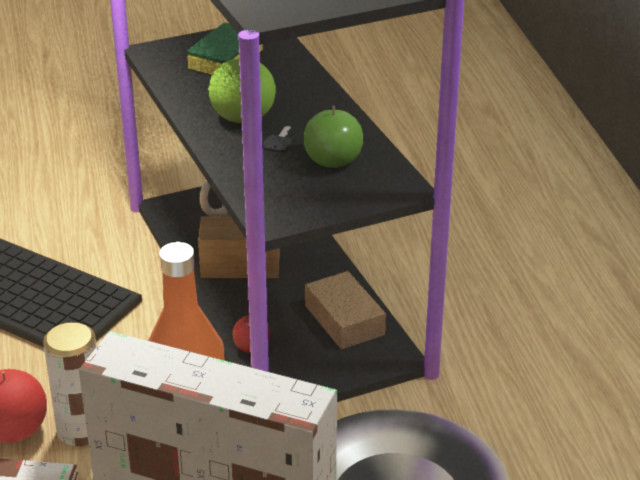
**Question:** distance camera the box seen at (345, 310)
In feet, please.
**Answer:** 5.2

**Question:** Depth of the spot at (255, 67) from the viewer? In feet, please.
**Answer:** 4.1

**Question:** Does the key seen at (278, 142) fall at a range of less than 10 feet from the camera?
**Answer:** yes

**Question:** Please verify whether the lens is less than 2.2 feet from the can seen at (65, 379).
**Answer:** no

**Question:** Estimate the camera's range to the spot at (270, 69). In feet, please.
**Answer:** 5.4

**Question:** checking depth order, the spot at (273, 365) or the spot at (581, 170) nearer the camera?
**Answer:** spot at (273, 365)

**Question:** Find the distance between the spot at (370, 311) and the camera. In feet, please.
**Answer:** 5.2

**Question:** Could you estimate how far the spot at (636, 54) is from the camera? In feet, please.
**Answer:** 6.0

